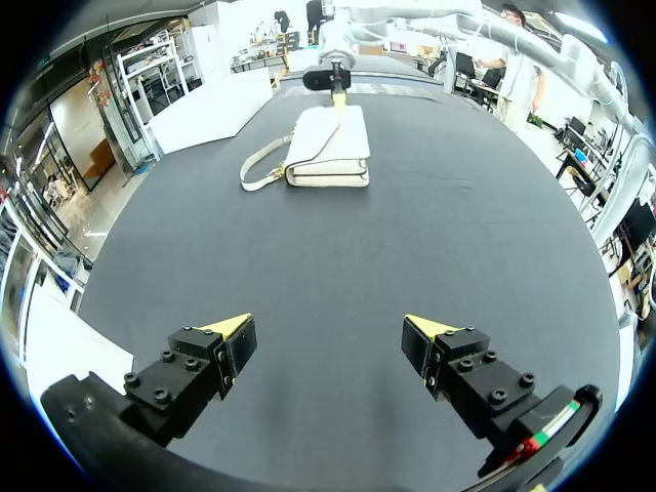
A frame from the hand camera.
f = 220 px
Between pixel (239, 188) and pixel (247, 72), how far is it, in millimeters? It comes to 631 mm.
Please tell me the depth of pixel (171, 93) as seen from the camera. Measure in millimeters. It's 2317 mm away.
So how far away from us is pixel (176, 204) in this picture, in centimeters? It's 37.4 cm away.
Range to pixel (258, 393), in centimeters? Approximately 18.3 cm.
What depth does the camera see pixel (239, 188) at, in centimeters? The camera is 37.9 cm from pixel (239, 188).
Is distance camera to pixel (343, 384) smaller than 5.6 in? no
